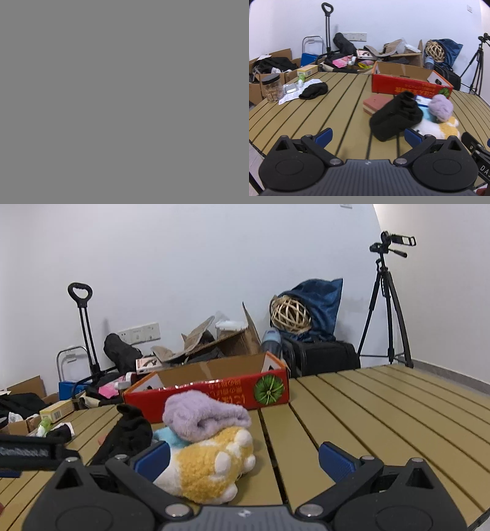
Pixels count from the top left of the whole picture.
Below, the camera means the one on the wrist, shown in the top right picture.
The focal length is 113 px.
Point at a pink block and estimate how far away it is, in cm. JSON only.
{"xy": [377, 103], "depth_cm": 29.4}
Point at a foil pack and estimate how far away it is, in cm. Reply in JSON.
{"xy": [290, 88], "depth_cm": 40.2}
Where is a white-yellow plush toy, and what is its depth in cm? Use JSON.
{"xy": [437, 128], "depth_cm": 19.3}
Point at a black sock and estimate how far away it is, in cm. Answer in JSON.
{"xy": [395, 116], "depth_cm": 22.6}
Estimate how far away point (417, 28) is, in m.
0.845
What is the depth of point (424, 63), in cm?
67.9
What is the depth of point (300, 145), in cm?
7.4
